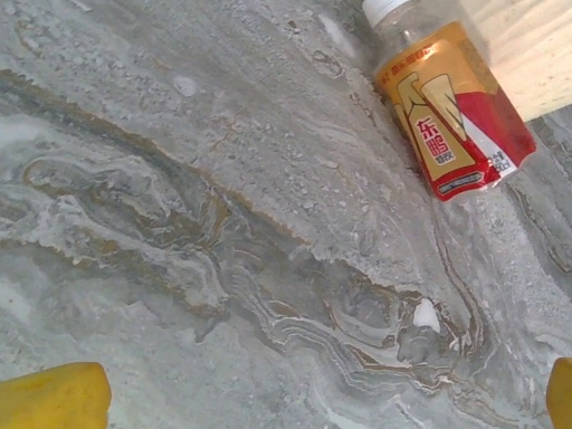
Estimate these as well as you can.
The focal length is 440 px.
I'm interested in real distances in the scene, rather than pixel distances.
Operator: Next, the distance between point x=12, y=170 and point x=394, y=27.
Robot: 20.3 centimeters
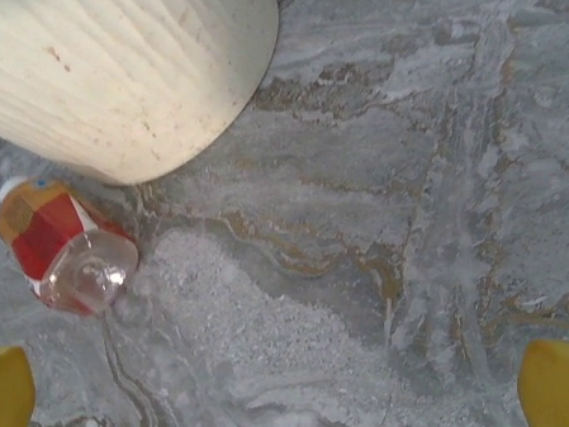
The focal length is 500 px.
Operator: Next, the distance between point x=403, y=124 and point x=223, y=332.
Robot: 15.4 centimeters
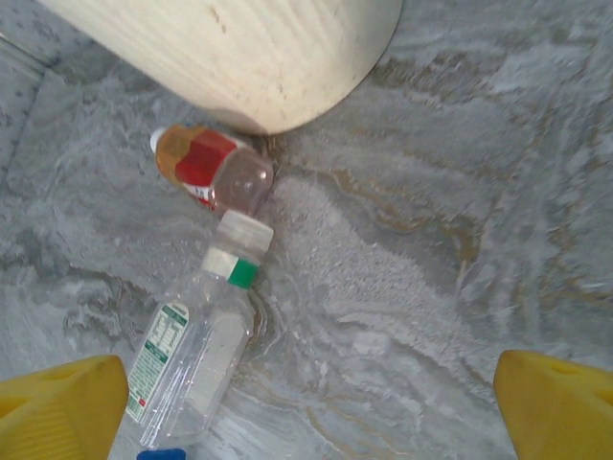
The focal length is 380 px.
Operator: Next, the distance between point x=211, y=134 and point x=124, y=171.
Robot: 20.2 centimeters
